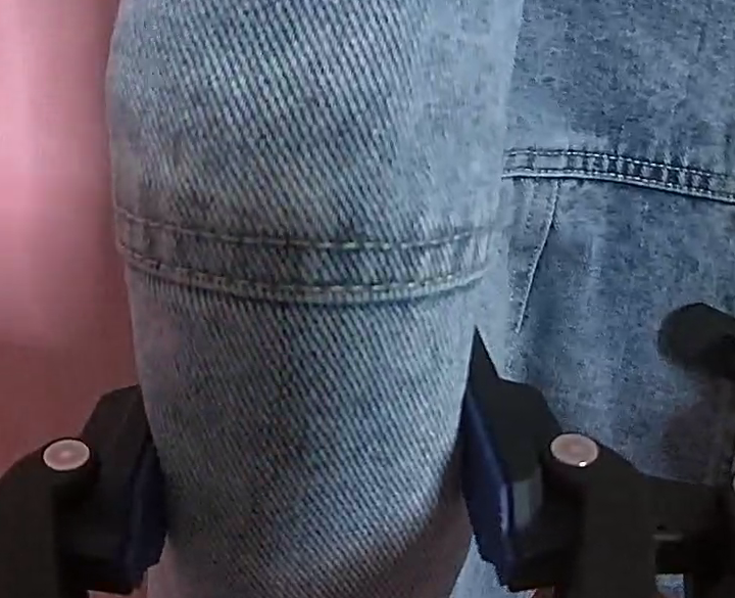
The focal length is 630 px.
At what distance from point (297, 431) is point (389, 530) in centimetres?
2.2

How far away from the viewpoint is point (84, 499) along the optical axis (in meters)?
0.076

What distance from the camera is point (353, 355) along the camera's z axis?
82mm

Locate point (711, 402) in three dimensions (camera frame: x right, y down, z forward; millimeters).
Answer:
(149, 51, 246)

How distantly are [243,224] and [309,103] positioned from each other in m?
0.017

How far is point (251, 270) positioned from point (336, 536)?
0.042m

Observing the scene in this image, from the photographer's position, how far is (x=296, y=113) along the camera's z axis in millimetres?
72

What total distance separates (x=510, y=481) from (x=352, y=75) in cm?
5.6

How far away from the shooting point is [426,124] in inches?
3.08

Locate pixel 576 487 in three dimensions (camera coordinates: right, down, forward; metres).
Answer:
(0.026, 0.025, 0.075)

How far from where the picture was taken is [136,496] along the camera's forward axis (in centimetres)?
8.0

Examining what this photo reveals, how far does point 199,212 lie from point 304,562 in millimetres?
54

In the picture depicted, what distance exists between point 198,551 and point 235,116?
0.066m

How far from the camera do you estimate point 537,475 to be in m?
0.081

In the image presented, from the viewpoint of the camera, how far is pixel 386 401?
86 mm

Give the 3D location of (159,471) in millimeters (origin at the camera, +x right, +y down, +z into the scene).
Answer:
(-31, 27, 90)

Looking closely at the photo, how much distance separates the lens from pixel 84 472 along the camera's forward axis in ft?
0.255

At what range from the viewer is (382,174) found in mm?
76
